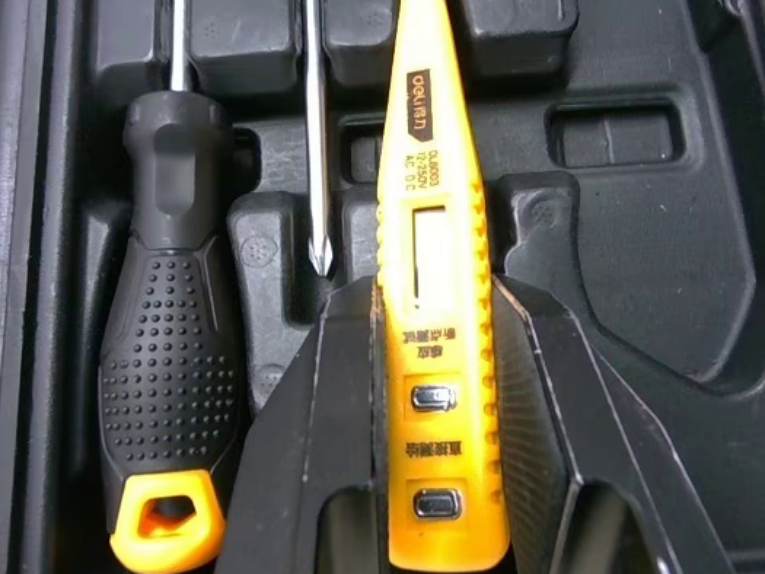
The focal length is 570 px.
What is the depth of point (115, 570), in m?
0.097
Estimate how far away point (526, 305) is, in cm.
8.2
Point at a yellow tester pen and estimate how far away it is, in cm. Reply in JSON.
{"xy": [449, 526], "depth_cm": 8.4}
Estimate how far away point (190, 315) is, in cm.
10.1
